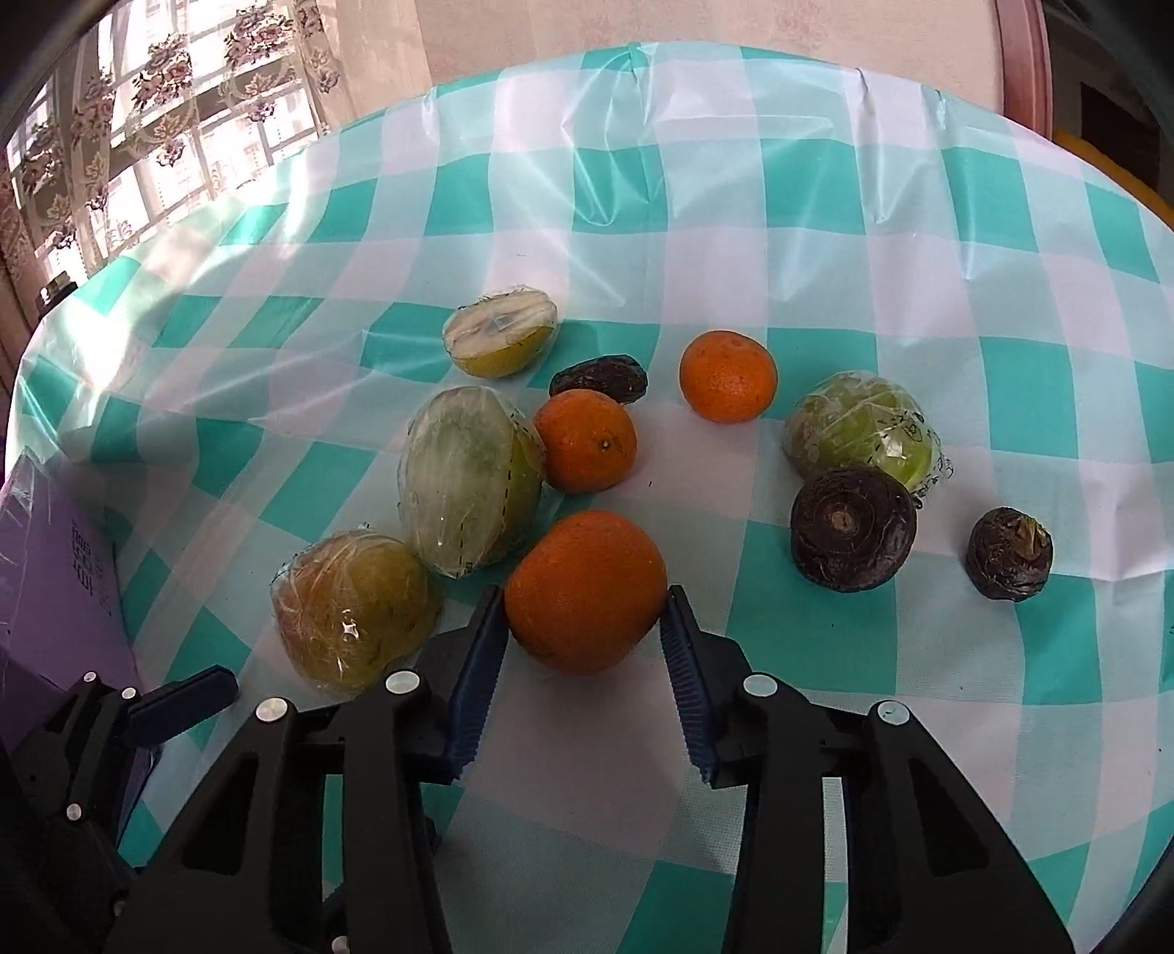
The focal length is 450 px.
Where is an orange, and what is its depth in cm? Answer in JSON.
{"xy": [585, 594], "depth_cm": 10.4}
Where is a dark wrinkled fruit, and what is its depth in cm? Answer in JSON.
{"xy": [617, 376], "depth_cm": 18.1}
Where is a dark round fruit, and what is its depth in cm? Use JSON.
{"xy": [853, 521], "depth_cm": 12.1}
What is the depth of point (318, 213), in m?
0.279
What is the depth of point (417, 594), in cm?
13.7
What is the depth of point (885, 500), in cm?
11.5
